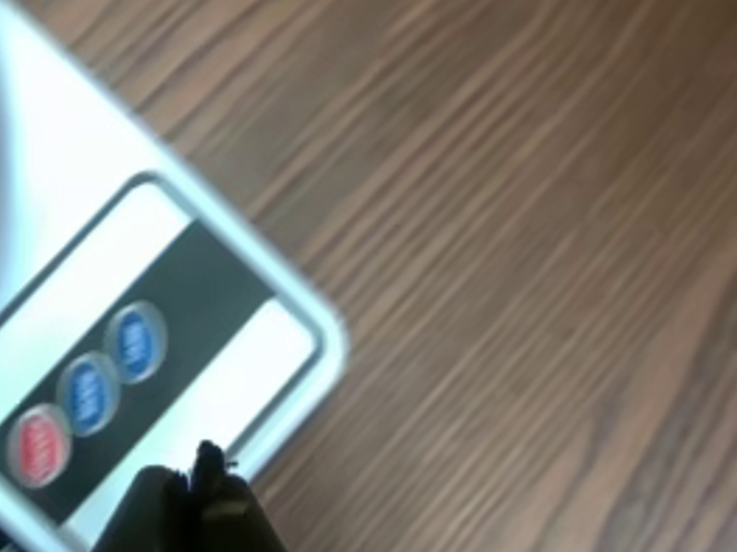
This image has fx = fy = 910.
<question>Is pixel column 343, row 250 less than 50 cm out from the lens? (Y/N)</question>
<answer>Y.</answer>
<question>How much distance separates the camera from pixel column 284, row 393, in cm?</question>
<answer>19.8</answer>
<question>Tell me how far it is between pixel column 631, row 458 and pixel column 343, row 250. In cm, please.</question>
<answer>8.3</answer>
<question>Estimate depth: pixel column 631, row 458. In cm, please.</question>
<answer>23.1</answer>
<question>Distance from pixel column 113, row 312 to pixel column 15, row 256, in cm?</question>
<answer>2.4</answer>
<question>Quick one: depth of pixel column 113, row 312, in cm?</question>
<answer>18.6</answer>
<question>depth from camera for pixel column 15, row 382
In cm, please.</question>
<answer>18.0</answer>
